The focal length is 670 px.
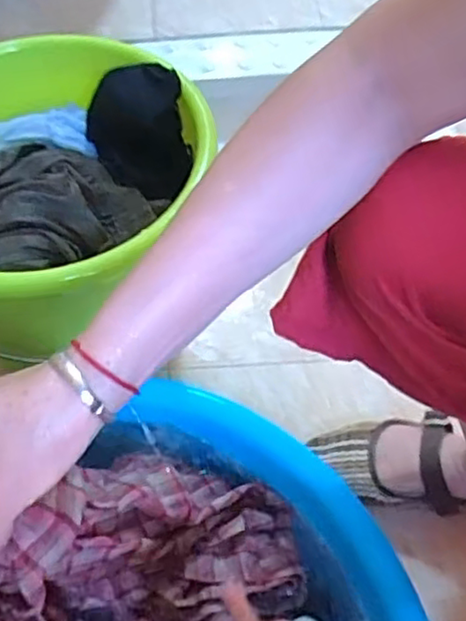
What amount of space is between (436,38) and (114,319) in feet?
0.66

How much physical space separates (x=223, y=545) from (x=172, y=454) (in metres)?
0.09

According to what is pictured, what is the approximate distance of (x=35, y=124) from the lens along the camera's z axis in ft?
2.12

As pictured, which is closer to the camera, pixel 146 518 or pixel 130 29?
pixel 146 518

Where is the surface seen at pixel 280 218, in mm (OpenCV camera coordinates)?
(24, -47, 339)

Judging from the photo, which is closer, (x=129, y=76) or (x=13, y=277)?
(x=13, y=277)

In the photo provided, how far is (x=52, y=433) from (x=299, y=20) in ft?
3.38

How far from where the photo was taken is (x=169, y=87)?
24.30 inches

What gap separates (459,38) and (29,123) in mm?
470

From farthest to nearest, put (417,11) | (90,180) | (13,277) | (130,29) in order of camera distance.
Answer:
(130,29), (90,180), (13,277), (417,11)

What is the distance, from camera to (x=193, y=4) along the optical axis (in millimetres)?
1158

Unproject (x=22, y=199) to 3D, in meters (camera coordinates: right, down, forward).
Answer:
(-0.174, -0.092, 0.530)

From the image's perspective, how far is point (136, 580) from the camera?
514 mm

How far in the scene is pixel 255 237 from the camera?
338mm

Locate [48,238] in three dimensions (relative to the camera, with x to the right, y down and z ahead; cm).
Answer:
(-15.1, -5.9, 53.0)

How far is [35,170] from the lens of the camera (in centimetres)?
54.1

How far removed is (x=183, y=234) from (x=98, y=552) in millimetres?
233

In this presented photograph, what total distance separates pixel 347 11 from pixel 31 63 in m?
0.73

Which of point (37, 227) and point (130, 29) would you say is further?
point (130, 29)

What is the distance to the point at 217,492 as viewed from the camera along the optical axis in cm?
57.9

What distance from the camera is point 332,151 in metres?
0.33

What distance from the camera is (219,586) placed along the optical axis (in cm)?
53.0

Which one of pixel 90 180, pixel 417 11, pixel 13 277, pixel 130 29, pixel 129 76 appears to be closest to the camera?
pixel 417 11
